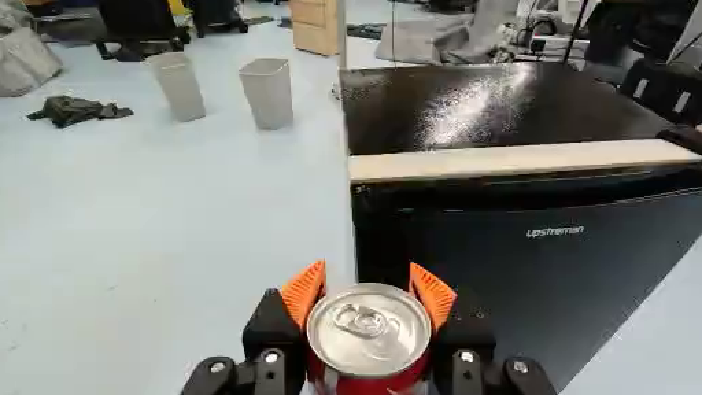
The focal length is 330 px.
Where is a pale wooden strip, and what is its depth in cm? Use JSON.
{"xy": [531, 159], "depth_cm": 39.3}
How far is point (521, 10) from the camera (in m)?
2.17
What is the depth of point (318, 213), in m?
1.58
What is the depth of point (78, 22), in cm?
483.0
